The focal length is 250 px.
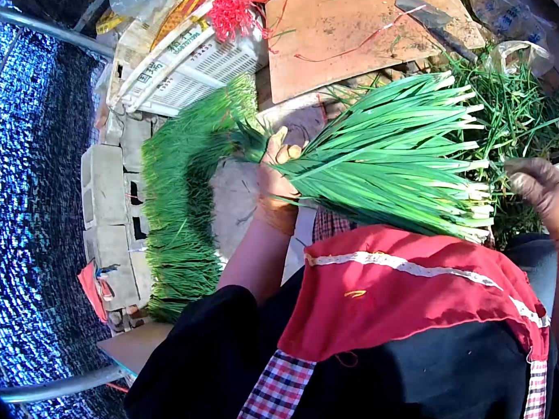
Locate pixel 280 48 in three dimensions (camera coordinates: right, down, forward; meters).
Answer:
(-0.013, -0.444, 0.591)

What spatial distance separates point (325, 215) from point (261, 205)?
98 millimetres

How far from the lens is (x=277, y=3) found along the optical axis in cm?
59.6

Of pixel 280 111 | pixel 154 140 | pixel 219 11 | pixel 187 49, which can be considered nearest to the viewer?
pixel 219 11

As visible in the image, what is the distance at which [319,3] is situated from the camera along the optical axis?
520 mm

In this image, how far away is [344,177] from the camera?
1.015 ft

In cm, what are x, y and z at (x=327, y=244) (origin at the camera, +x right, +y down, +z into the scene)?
(4.4, 3.2, 22.6)

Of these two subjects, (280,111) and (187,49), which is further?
(280,111)

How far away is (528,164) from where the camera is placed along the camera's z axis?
0.184 meters

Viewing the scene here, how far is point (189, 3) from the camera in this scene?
78.1cm

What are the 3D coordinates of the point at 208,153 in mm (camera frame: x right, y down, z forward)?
(-294, -221, 980)

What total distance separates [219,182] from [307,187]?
73.7 cm

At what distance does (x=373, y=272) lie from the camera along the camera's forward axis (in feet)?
0.566

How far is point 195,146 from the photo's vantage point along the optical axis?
1003 millimetres

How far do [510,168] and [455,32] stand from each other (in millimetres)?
377

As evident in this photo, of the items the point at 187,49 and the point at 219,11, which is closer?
the point at 219,11

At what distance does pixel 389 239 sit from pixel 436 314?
0.088 meters

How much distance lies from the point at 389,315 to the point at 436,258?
7.3 centimetres

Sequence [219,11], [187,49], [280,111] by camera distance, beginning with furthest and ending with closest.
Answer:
[280,111]
[187,49]
[219,11]

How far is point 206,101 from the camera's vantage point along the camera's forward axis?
3.136ft

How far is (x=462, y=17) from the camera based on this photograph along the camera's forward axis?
1.068 ft

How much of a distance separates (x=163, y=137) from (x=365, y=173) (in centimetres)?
112.7
